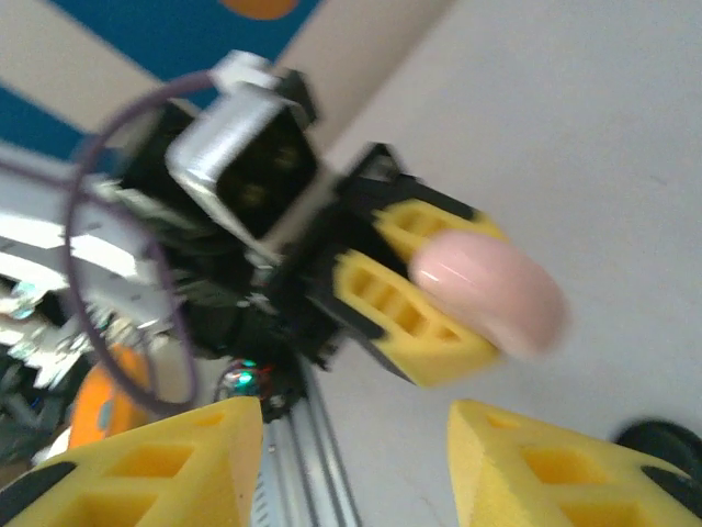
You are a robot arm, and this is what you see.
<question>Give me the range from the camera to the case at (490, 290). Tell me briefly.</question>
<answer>From the viewpoint of this photo, the case at (490, 290) is 0.120 m away.</answer>
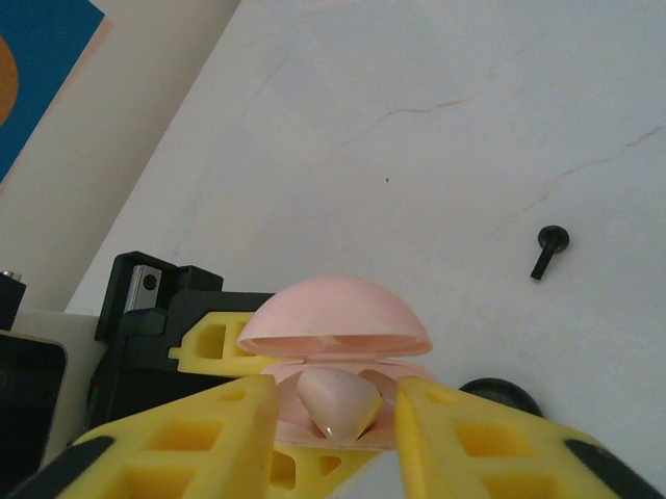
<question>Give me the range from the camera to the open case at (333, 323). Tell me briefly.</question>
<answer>From the viewpoint of this photo, the open case at (333, 323) is 0.090 m away.</answer>
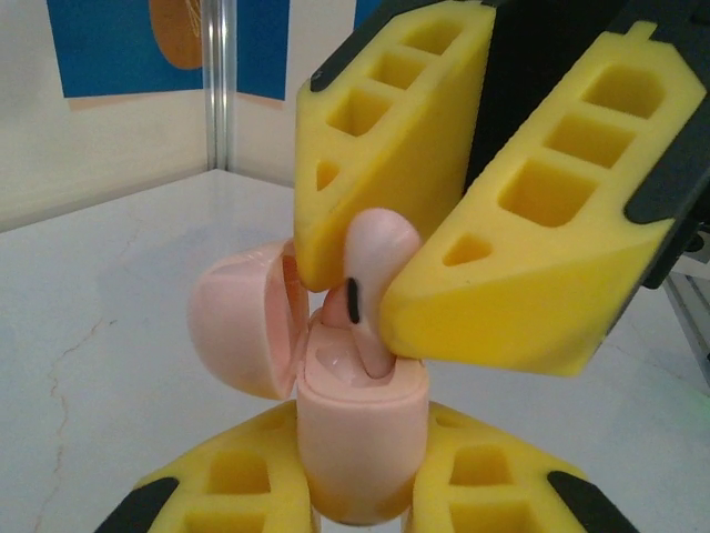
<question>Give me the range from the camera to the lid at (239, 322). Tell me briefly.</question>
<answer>From the viewpoint of this photo, the lid at (239, 322) is 0.060 m away.</answer>
